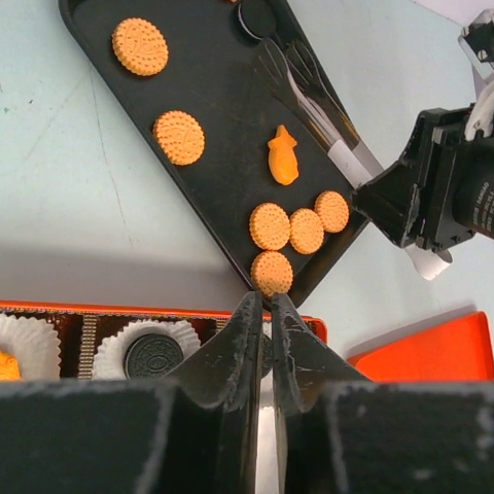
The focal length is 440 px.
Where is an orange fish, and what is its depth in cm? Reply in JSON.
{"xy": [282, 156], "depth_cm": 46.0}
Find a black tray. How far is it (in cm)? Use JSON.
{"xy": [206, 84], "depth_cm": 42.6}
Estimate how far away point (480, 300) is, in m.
0.711
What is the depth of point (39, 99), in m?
0.333
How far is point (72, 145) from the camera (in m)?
0.344
